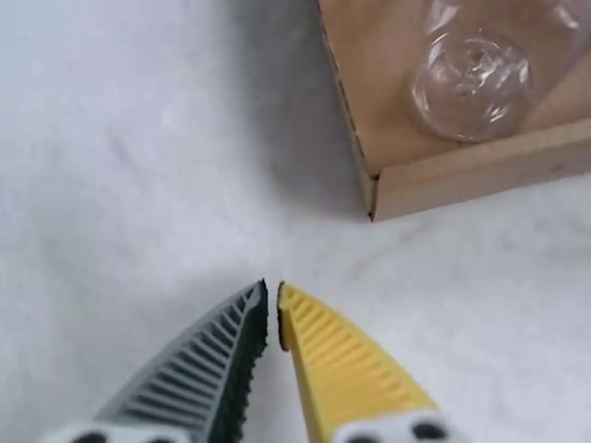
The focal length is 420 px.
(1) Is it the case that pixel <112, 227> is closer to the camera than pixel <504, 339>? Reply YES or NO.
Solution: NO
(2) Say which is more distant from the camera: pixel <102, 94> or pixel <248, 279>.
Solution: pixel <102, 94>
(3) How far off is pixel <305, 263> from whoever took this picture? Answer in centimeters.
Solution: 16.8 centimeters
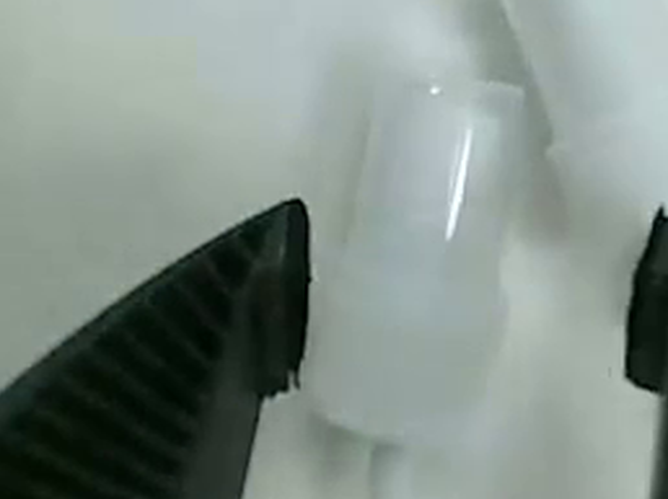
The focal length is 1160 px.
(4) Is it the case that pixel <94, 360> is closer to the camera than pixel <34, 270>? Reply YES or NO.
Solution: YES
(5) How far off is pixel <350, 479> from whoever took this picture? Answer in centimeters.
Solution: 16.2 centimeters
